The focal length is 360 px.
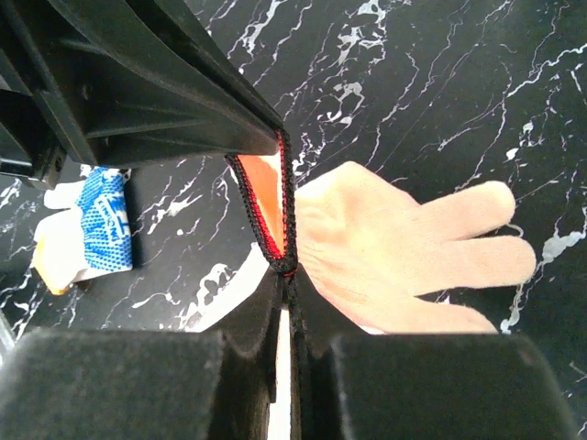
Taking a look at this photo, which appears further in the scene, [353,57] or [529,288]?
[353,57]

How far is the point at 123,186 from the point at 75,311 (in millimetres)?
130

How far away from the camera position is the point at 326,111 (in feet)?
1.01

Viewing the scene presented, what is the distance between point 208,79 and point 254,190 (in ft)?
0.16

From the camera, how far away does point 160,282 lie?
320 millimetres

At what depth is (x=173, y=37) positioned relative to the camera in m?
0.12

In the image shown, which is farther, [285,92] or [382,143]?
[285,92]

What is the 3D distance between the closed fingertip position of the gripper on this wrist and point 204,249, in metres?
0.18

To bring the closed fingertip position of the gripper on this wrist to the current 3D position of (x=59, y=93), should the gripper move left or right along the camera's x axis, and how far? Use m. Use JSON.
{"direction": "left", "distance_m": 0.070}

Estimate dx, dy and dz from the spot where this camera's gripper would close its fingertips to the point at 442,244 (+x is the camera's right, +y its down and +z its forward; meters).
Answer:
(0.096, -0.007, 0.077)

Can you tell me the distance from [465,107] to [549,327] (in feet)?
0.53

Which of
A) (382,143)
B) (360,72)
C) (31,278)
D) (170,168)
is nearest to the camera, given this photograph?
(382,143)

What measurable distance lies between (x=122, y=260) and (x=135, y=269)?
1.7cm

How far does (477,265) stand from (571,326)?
0.06m

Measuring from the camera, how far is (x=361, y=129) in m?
0.29

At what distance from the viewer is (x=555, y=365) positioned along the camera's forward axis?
210 millimetres

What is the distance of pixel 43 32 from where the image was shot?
95mm

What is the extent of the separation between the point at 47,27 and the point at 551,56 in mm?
307

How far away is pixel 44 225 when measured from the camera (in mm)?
380

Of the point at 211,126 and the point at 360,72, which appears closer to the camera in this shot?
the point at 211,126

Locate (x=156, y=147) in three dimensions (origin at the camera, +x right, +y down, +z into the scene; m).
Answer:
(-0.061, -0.034, 0.157)

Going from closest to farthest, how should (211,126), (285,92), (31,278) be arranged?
(211,126) < (285,92) < (31,278)

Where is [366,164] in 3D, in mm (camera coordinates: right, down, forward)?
(57, -47, 282)

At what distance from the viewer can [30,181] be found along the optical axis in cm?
13.2

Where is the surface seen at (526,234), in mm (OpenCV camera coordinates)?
(152, 7, 233)

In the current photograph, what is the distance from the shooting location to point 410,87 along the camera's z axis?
0.29m

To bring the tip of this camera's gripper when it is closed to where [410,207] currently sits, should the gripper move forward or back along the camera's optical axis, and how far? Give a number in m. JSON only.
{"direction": "forward", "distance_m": 0.084}
